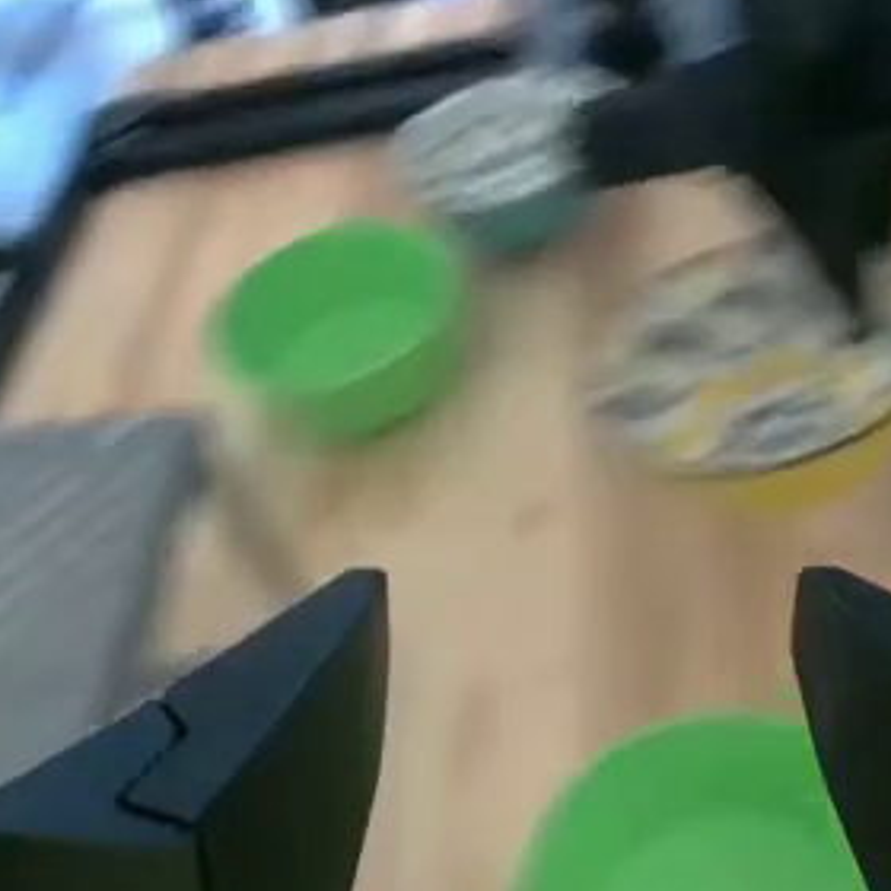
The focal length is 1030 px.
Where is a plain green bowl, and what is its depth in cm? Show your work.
Location: (345, 310)
Opposite edges: (243, 383), (462, 274)
Apparent span = √((462 − 243)² + (383 − 274)²) = 245 px
Real span ≈ 12.0 cm
Distance = focal length × real span ÷ apparent span = 1030 × 12.0 ÷ 245 = 50.4 cm
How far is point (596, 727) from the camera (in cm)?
35.7
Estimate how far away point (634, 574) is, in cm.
39.6
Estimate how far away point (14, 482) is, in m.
0.300
